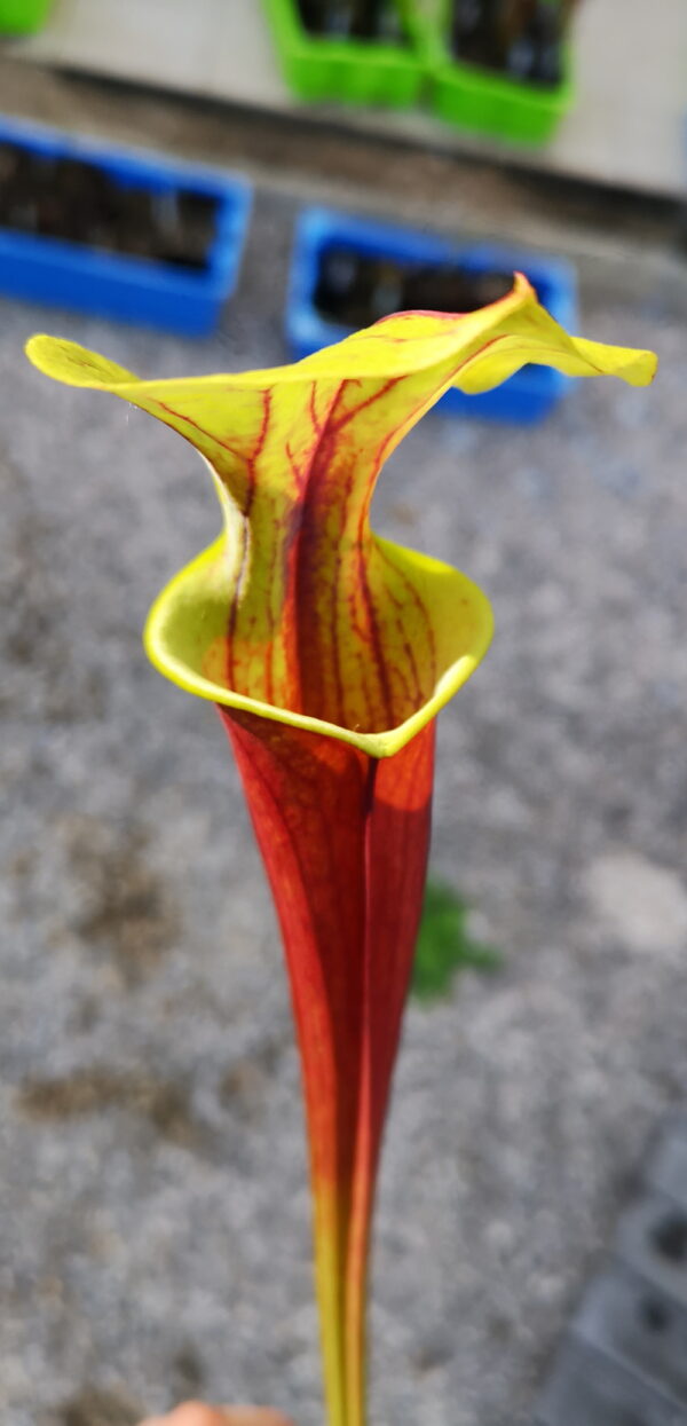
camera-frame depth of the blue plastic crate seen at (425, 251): 2.605 m
